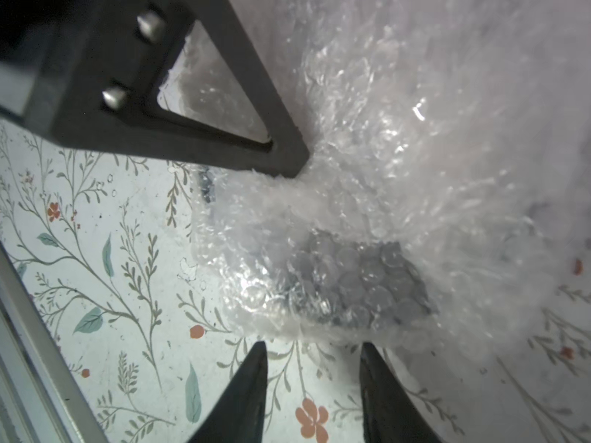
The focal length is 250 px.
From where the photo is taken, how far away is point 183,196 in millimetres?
163

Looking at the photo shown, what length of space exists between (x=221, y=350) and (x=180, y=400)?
0.04 m

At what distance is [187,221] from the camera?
0.16m

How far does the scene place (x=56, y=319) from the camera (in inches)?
8.18

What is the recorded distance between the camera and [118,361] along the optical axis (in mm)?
177

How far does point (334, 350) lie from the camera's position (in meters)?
0.12

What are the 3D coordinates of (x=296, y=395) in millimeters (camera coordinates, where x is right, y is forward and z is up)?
(1, 125, -81)

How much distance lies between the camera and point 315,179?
106mm

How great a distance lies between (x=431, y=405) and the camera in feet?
0.33

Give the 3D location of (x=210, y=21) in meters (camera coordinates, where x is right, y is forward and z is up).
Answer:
(-0.024, 0.073, 0.054)

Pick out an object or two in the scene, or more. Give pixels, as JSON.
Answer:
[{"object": "dark plate", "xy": [356, 284]}, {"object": "bubble wrap", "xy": [402, 173]}]

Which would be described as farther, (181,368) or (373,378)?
(181,368)

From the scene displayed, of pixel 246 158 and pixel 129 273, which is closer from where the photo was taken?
pixel 246 158

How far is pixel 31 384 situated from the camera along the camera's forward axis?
0.21 meters

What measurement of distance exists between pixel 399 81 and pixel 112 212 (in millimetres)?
202

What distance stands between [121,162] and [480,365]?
23.9 cm

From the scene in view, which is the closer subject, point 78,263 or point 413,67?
point 413,67

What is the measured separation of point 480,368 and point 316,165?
0.10 m
